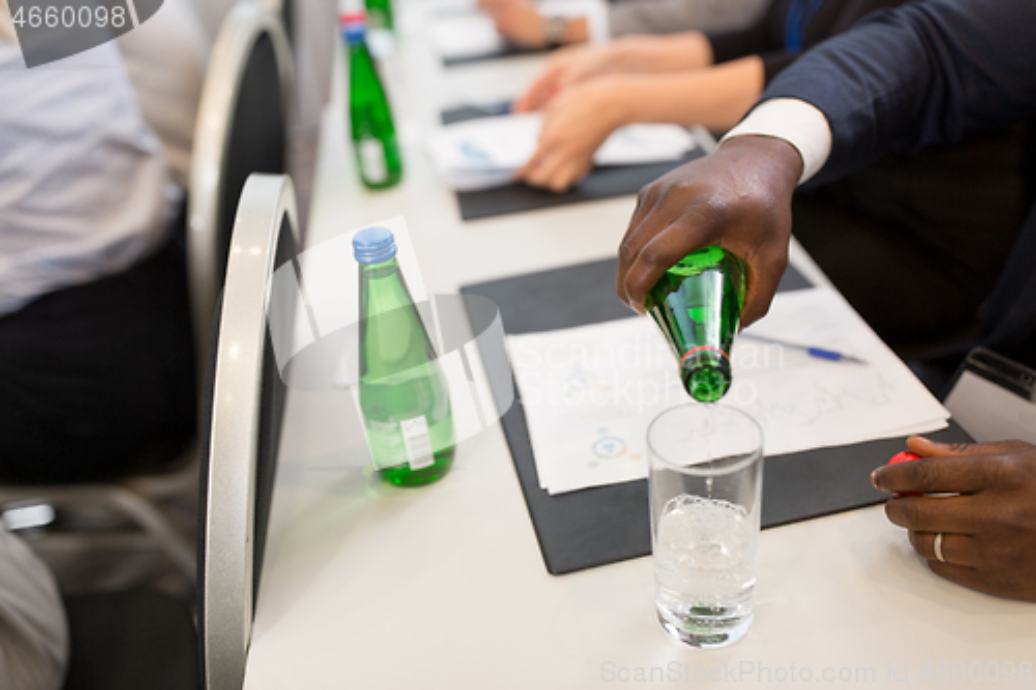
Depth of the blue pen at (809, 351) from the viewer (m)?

0.854

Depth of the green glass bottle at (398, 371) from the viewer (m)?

0.739

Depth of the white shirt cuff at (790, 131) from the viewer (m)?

0.843

